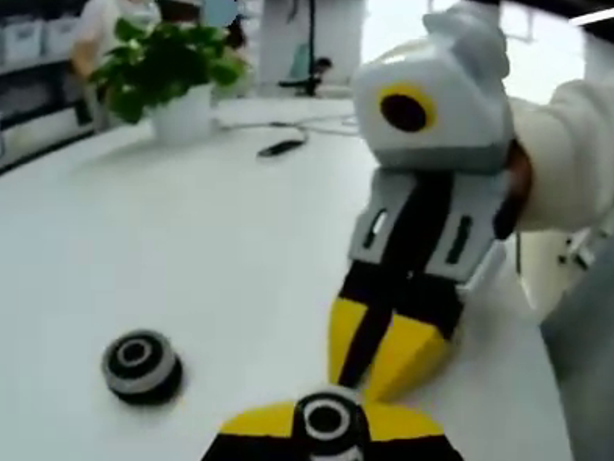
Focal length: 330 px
The distance from point (344,14) to the held wheel at pixel (330,424) is 562 cm.
The distance between the lens and point (305,272) is 24 cm.
Taking depth into account, point (103,194) and point (207,232) are 24 cm apart.
Along the camera's viewing axis, point (103,194) is 42 cm out.
The held wheel at pixel (330,424) lies at roughly 12 cm from the camera.
The nearer to the camera, of point (347,158) and point (344,14), is point (347,158).
Measured from the camera, point (199,282) is 23 cm away.
